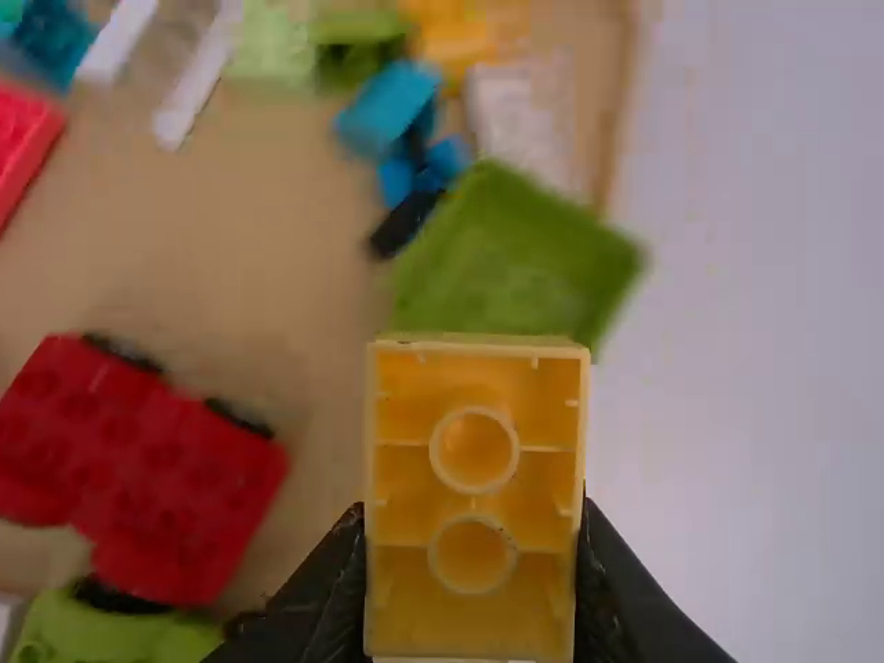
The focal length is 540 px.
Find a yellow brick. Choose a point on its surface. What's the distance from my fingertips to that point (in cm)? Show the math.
Where the fingertips would meet: pixel (456, 532), depth ≈ 9.5 cm
Yellow brick: pixel (475, 504), depth ≈ 8.3 cm
Ahead = object depth − fingertip depth = 8.3 − 9.5 = -1.2 cm
Right of the fingertips ≈ 0.3 cm
Down from the fingertips ≈ -0.9 cm
Straight-line distance = √(ahead² + right² + down²) = √((-1.2)² + 0.3² + (-0.9)²) = 1.5 cm
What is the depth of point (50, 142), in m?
0.218
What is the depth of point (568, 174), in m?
0.211
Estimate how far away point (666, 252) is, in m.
0.216
